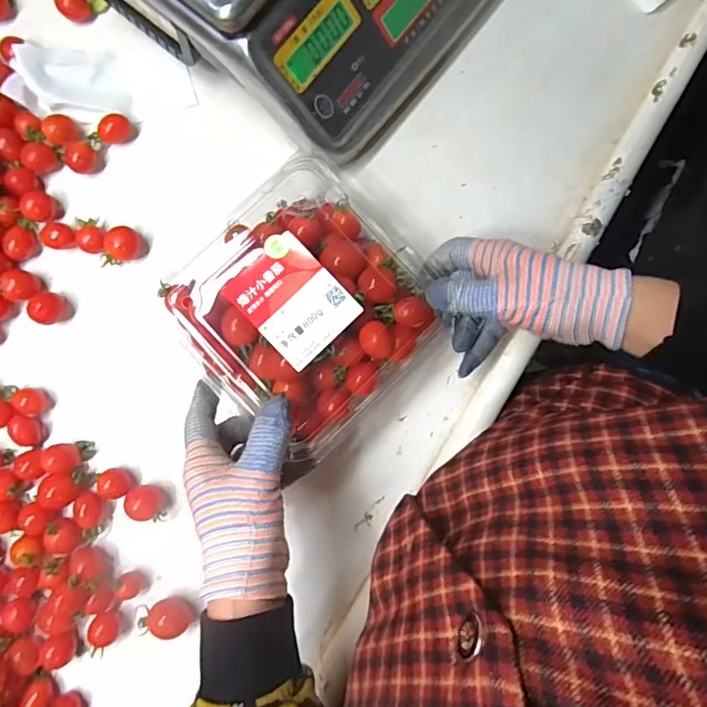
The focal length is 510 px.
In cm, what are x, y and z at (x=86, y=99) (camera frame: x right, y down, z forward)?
(-21.7, -20.8, 40.2)

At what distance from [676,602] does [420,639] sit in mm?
107

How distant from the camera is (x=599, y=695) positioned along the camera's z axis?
175 mm

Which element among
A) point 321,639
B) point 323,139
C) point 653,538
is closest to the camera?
point 653,538

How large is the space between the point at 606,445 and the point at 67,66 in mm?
471

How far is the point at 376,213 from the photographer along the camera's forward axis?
1.395 ft

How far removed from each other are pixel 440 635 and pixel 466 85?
417 millimetres

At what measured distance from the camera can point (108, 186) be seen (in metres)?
0.42

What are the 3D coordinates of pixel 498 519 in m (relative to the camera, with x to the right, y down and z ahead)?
(0.070, 0.079, 0.251)

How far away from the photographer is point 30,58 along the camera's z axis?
1.270ft

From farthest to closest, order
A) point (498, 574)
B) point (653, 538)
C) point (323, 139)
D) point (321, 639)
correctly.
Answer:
point (321, 639)
point (323, 139)
point (498, 574)
point (653, 538)

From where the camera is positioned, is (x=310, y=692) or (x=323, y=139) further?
(x=323, y=139)

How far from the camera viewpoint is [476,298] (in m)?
0.33

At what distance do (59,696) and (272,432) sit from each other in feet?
0.94

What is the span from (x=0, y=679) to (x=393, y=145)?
50.8cm

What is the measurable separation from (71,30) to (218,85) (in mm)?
135

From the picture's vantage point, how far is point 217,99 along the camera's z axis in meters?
0.42

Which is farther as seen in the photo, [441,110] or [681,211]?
[681,211]

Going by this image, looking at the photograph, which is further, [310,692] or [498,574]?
[310,692]

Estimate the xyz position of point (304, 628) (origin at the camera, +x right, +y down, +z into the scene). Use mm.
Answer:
(-39, 219, 425)

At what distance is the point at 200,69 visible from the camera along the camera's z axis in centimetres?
41.6

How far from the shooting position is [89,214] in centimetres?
41.6

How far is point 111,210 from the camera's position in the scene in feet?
1.38
